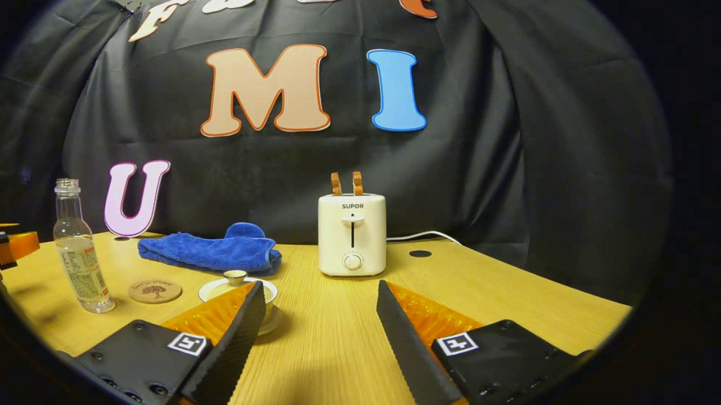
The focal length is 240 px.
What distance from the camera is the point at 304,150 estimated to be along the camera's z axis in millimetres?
608

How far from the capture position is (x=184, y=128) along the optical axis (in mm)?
529

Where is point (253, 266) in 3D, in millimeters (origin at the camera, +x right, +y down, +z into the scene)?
(-186, 134, 375)

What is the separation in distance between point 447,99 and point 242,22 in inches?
29.15

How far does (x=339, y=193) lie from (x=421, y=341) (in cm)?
43.1

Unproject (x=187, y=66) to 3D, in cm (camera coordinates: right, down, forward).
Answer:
(-54.1, -49.1, 47.7)

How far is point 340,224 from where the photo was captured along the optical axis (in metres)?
0.414

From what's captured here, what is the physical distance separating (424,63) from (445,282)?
0.705 meters

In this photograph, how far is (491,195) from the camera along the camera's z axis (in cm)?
70.2

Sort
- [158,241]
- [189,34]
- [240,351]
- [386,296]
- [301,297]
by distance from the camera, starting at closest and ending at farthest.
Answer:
[240,351] < [386,296] < [301,297] < [158,241] < [189,34]

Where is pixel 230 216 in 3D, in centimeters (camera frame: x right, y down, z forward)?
(-38.1, 5.5, 61.6)

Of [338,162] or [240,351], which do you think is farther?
[338,162]

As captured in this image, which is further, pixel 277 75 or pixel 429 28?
pixel 429 28

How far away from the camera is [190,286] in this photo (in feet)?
0.982

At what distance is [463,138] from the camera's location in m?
0.665

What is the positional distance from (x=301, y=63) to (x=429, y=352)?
28.17 inches

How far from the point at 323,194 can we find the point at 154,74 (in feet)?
2.569

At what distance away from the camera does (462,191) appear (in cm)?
69.8

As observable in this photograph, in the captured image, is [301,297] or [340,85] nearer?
[301,297]

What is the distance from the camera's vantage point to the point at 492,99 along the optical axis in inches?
25.77

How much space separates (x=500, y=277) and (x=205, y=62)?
994 mm

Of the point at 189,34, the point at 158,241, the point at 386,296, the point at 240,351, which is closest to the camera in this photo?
the point at 240,351

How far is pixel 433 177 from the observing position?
67.4cm
